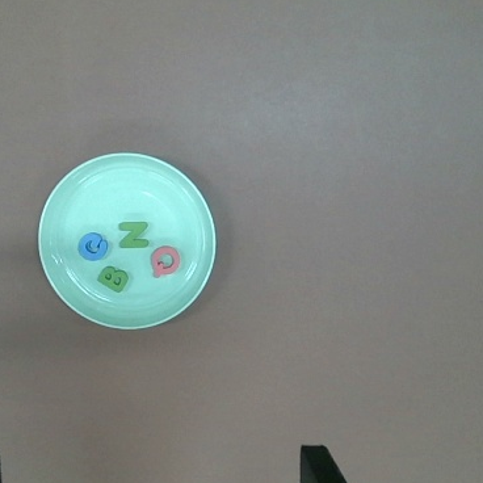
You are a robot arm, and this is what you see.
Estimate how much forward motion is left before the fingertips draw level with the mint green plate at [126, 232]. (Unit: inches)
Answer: 17.0 in
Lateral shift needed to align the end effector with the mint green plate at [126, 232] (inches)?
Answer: 2.0 in left
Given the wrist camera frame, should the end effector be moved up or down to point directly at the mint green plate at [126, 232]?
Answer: Up
